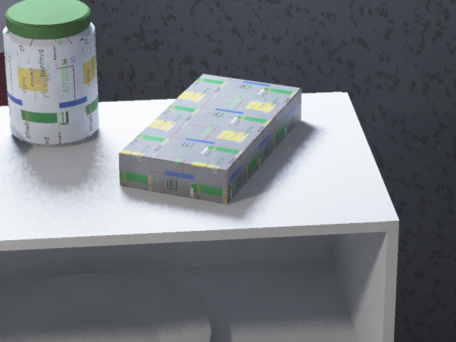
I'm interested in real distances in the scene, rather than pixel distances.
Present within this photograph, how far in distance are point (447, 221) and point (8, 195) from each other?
620 millimetres

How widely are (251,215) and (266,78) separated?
0.599m

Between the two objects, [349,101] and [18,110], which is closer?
[18,110]

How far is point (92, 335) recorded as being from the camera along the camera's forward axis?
5.212ft

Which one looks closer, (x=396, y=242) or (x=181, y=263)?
(x=396, y=242)

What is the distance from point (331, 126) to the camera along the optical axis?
1.575 metres

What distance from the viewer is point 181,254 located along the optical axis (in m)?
1.716

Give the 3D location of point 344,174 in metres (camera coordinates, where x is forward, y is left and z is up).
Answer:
(1.476, -0.109, -0.004)

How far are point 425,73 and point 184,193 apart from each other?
0.476 meters

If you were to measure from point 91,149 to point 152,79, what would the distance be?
60.4 cm

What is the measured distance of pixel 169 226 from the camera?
1.385 m

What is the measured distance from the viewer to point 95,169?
58.70 inches

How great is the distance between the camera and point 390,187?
1.901 m

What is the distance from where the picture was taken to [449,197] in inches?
72.58

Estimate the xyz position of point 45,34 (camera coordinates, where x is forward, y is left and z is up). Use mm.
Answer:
(1482, 172, 128)

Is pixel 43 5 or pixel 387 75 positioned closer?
pixel 43 5

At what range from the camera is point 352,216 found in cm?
139.9
